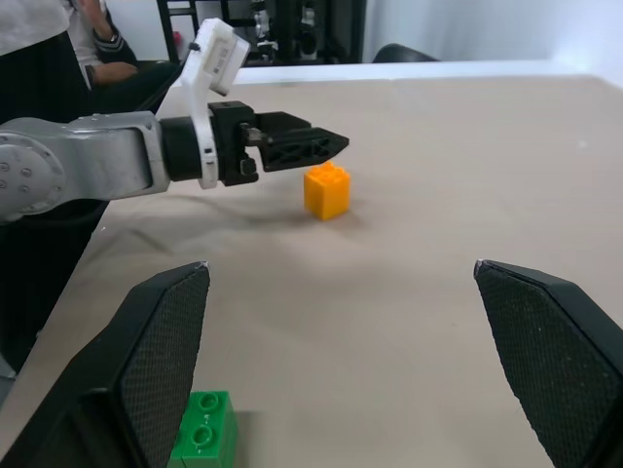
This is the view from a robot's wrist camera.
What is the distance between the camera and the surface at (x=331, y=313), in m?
0.261 m
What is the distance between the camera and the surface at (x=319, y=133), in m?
0.305 m
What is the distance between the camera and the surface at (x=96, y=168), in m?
0.256 m
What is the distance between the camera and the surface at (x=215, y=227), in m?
0.338 m
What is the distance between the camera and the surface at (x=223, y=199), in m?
0.373 m
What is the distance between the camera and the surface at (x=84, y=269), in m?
0.300 m
